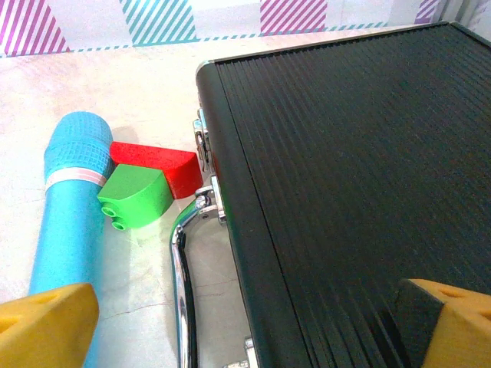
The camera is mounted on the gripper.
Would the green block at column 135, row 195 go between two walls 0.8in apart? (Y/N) N
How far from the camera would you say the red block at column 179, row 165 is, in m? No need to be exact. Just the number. 0.20
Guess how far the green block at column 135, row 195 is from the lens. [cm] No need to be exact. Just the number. 18
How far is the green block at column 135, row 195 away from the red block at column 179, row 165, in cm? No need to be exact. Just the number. 3
